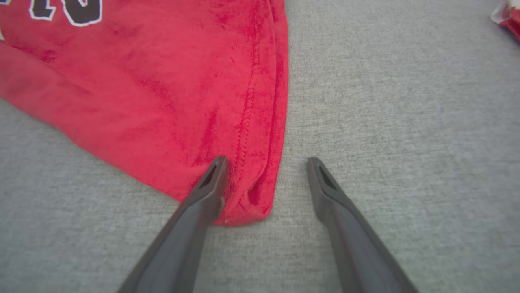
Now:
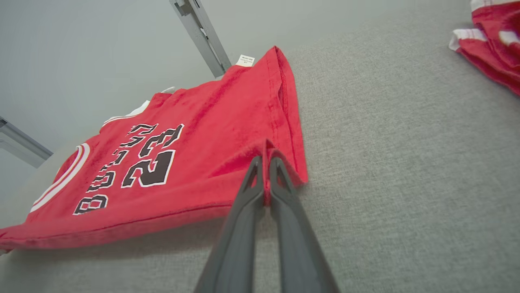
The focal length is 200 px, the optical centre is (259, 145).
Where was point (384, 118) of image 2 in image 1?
[408, 88]
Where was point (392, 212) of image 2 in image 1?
[409, 241]
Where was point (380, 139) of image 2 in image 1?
[401, 119]
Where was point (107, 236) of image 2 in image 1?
out of view
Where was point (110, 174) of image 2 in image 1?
out of view
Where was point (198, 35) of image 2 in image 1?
out of view
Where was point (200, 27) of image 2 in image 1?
out of view
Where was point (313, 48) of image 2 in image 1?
out of view
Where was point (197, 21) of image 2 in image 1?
out of view
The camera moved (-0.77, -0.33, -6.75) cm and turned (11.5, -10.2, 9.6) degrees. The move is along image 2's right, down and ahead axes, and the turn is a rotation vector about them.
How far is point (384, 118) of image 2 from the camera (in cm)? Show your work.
Same point in image 1: (408, 88)
Lens distortion: small
With the camera's turn undone = (408, 88) rotated by (-11.5, 10.2, -9.6) degrees = (451, 95)
Parallax in x = 451 - 384 = 67 px
Pixels from centre = 451 - 259 = 192 px
Depth = (focal length × move right - pixels from centre × move ahead) / parallax = (200 × (-0.77) - 192 × (-6.75)) / 67 = (-154 - (-1296)) / 67 = 1142 / 67 = 17.0 cm
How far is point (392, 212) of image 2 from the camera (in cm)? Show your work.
Same point in image 1: (409, 241)
Lens distortion: small
With the camera's turn undone = (409, 241) rotated by (-11.5, 10.2, -9.6) degrees = (525, 282)
Parallax in x = 525 - 392 = 133 px
Pixels from centre = 525 - 259 = 266 px
Depth = (focal length × move right - pixels from centre × move ahead) / parallax = (200 × (-0.77) - 266 × (-6.75)) / 133 = (-154 - (-1795.5)) / 133 = 1641.5 / 133 = 12.3 cm
